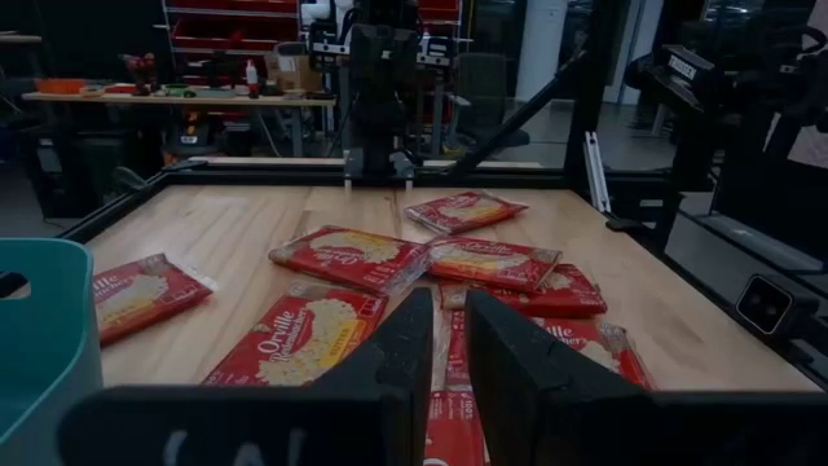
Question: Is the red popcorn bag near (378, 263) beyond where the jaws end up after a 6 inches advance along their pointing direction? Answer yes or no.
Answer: Yes

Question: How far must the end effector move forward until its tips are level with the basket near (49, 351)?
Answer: 144 millimetres

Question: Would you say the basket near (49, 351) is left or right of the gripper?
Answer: Left

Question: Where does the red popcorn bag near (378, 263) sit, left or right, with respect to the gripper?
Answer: Left

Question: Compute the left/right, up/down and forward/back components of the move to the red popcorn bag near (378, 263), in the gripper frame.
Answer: Left: 54 millimetres, down: 133 millimetres, forward: 333 millimetres

